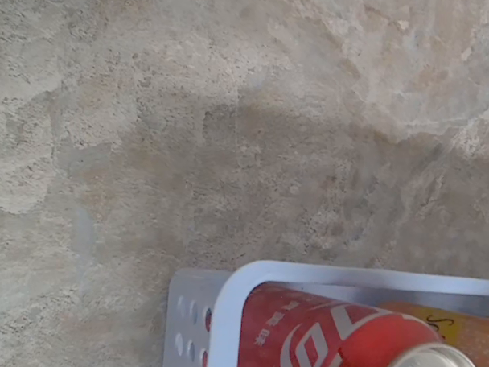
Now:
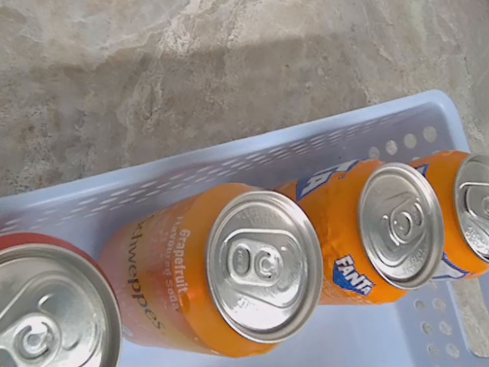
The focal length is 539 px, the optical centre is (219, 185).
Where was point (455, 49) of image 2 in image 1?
out of view
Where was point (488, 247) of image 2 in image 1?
out of view
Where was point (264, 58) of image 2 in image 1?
out of view
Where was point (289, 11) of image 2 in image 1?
out of view
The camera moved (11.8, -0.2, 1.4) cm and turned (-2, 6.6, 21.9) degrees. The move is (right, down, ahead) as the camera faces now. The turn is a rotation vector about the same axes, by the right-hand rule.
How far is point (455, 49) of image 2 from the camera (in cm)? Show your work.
Same point in image 1: out of view, so can't triangulate
Depth ~ 47.3 cm
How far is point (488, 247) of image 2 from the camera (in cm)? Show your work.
Same point in image 1: out of view, so can't triangulate
Depth ~ 26.7 cm
